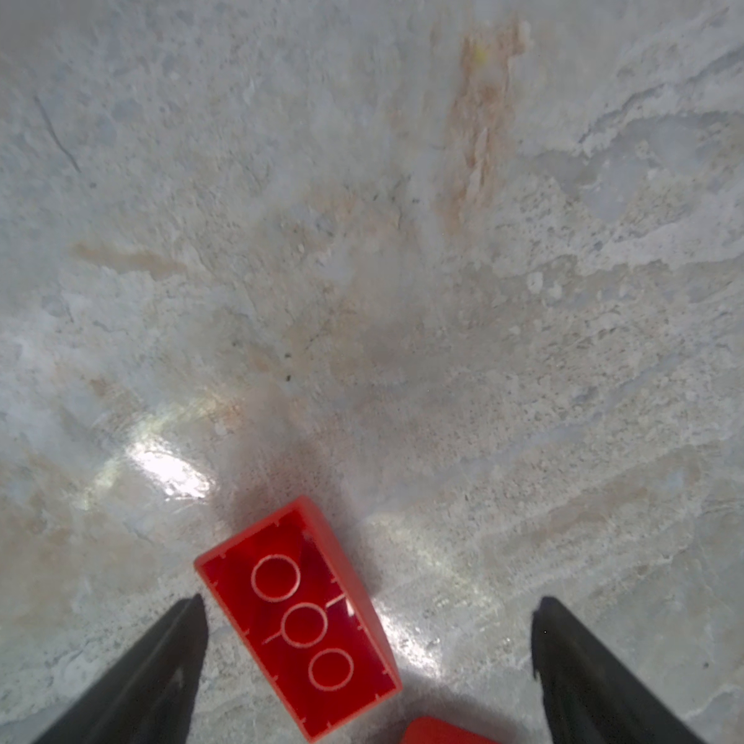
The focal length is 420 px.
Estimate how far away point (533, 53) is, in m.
0.12
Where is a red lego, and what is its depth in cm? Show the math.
Pixel: (280, 577)
Edge pixels: (250, 527), (360, 713)
Size in the image = sqrt((360 - 250)^2 + (713 - 527)^2) = 216 px
Actual size: about 6.4 cm
Depth = focal length * actual size / size in the image = 420 * 6.4 / 216 = 12.4 cm
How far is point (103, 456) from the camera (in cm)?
12.5
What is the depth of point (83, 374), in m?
0.12
